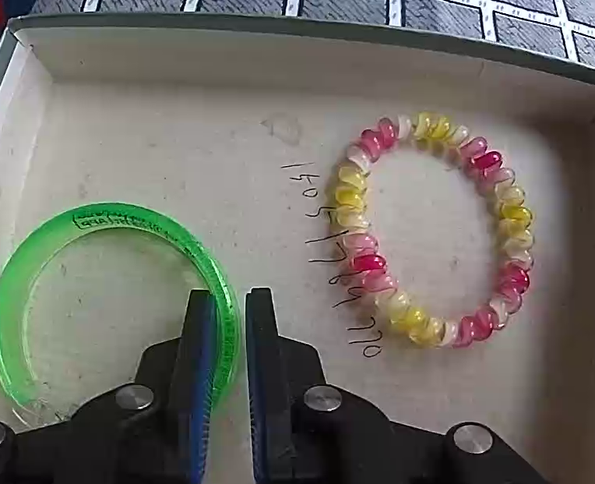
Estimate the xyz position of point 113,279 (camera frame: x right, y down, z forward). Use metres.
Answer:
(-0.061, 0.014, 0.153)

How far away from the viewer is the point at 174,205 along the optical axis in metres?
0.161

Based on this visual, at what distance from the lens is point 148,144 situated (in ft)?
0.547

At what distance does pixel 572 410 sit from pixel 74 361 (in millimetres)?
185

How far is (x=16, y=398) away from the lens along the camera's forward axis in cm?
13.6

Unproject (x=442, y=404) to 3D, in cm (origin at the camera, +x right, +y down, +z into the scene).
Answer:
(5.4, 6.0, 16.3)

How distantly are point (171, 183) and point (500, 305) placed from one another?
0.128 meters

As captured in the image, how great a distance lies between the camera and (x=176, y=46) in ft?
0.501

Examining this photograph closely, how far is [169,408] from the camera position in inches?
3.10

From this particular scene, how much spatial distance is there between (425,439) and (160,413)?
0.046 meters

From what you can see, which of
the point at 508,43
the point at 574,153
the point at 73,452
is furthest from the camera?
the point at 508,43

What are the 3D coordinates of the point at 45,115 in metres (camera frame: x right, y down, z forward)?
(-0.096, -0.047, 0.161)

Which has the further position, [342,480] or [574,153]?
[574,153]

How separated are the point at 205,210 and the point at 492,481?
126 millimetres

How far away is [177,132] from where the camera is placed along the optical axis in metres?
0.168

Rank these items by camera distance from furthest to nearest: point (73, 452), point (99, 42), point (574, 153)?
point (574, 153)
point (99, 42)
point (73, 452)

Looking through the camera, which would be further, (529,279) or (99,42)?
(529,279)

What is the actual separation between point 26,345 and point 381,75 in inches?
6.26

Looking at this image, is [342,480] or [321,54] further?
[321,54]

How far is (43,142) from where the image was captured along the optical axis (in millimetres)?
160

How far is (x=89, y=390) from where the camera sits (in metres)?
0.144

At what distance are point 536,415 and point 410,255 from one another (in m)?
0.086

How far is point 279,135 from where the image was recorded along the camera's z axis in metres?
0.171
